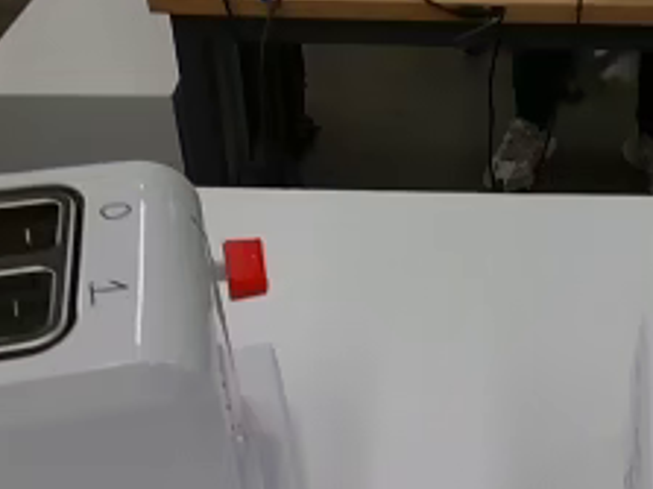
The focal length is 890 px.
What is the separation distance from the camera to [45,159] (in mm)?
1590

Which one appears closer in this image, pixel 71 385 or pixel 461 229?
pixel 71 385

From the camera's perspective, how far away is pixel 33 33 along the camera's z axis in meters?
1.68

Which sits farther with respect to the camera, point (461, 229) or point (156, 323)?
point (461, 229)

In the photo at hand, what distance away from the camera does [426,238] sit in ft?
2.37

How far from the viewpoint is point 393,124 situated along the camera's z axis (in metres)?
2.21

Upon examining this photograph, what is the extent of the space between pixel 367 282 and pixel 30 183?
32.3 centimetres

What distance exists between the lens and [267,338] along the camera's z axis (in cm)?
64.5

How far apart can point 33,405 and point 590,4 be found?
0.96m

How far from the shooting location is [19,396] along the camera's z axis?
329 mm

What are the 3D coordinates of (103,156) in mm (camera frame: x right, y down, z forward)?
(-395, -156, 1575)

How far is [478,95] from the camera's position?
229.9cm

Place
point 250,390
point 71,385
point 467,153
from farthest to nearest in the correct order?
point 467,153 > point 250,390 > point 71,385

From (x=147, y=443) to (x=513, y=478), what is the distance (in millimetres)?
285

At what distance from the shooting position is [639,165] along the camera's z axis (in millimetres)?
1994

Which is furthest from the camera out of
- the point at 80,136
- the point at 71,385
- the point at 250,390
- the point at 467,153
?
the point at 467,153

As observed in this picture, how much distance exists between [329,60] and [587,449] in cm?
201.9

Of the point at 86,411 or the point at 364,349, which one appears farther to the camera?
the point at 364,349

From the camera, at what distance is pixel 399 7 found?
114.9cm

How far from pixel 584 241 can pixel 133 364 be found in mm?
471

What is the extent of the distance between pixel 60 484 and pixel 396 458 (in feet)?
0.86

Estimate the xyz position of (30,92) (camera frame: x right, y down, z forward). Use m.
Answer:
(-0.503, -0.260, 1.513)

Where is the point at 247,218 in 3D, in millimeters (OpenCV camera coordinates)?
(-67, -22, 749)
